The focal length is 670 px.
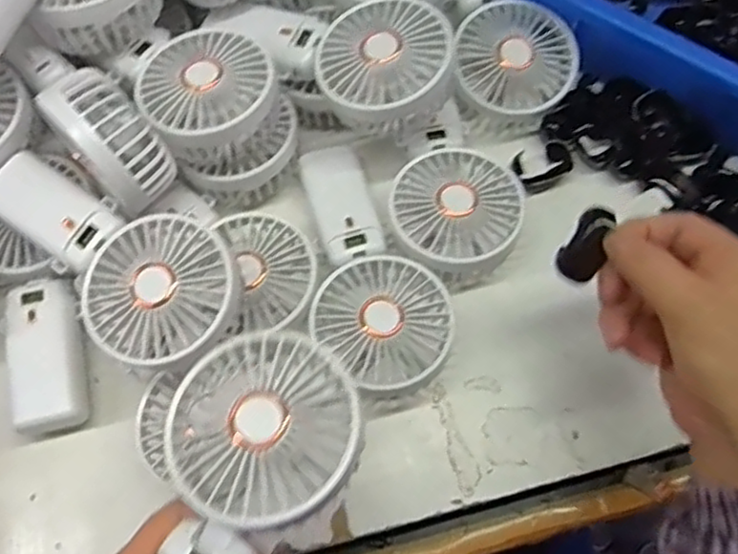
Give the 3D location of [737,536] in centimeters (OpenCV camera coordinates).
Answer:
(16.6, 11.7, 30.3)

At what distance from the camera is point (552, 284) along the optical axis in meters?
0.447

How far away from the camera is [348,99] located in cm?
41.5

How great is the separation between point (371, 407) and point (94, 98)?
0.267m

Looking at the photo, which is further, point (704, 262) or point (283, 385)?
point (704, 262)

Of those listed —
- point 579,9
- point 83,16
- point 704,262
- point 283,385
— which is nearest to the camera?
point 283,385

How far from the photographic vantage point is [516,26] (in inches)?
19.05

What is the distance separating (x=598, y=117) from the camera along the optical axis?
0.493 m

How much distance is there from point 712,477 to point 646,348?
6.8 centimetres

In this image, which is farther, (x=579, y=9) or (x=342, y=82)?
(x=579, y=9)

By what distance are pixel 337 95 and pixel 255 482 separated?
24.3cm

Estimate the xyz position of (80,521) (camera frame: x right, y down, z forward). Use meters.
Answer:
(-0.174, 0.147, 0.406)

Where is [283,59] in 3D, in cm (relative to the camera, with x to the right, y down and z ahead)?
(-5.7, -14.4, 44.6)

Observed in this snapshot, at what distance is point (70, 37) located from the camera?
16.81 inches

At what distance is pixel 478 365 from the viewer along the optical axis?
432mm

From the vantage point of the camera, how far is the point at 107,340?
0.370 meters

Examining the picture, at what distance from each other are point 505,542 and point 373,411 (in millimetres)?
113

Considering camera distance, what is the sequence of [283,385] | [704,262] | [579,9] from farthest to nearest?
[579,9], [704,262], [283,385]

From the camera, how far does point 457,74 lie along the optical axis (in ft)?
1.547

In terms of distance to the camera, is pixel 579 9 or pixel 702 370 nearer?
pixel 702 370

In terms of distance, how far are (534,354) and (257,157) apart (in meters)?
0.225

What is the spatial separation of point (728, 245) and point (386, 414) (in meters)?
0.215

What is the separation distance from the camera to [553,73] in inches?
19.02
